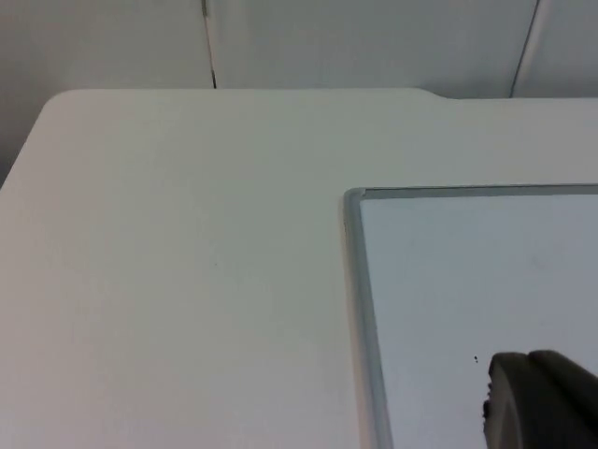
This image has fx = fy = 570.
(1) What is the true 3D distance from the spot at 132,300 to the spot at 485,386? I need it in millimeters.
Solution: about 304 millimeters
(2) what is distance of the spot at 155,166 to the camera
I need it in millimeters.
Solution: about 640 millimeters
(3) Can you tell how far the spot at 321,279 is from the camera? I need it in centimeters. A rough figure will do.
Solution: about 53 centimeters
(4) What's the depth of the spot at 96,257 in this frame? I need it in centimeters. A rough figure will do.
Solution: about 54 centimeters
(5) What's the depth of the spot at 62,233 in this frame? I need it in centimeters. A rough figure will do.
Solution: about 56 centimeters
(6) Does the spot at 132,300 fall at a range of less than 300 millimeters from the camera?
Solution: no
